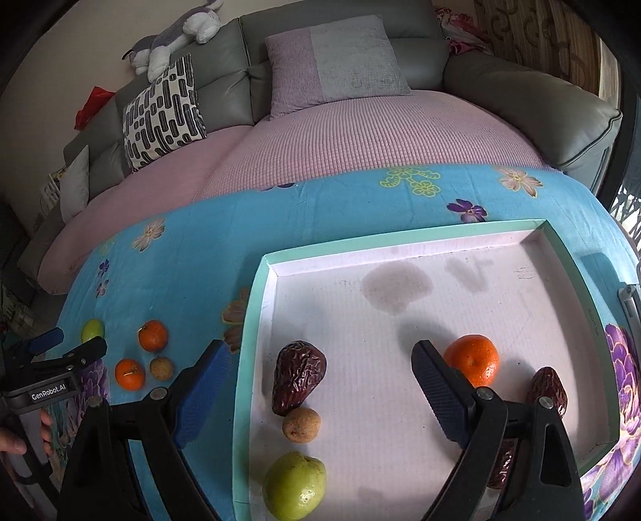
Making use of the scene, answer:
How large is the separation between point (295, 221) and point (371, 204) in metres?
0.089

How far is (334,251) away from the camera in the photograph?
0.211 metres

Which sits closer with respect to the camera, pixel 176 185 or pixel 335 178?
pixel 335 178

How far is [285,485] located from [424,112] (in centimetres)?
61.2

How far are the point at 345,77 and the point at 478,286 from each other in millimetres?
630

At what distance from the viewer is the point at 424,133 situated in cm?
35.3

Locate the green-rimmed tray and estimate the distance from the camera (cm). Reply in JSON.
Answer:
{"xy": [248, 340], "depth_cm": 17.5}

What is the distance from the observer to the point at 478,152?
12.38 inches

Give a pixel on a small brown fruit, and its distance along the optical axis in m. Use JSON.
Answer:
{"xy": [301, 424], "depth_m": 0.132}

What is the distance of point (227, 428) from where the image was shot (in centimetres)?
15.8

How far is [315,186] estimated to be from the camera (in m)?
0.318

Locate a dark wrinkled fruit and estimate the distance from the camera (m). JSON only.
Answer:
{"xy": [299, 375], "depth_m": 0.149}

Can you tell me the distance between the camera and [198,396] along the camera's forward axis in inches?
2.95

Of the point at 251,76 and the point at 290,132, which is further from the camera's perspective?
the point at 251,76

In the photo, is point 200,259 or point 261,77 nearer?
point 200,259

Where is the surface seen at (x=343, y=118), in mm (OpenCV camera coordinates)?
(52, -336, 449)

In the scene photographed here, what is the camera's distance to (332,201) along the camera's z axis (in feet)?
0.945

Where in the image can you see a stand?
(628,300)

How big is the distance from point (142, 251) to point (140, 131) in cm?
67.2

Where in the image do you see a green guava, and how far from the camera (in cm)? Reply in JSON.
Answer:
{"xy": [295, 485], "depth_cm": 10.0}

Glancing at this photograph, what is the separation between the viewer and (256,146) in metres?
0.474

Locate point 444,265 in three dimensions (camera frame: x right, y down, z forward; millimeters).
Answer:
(112, -9, 200)
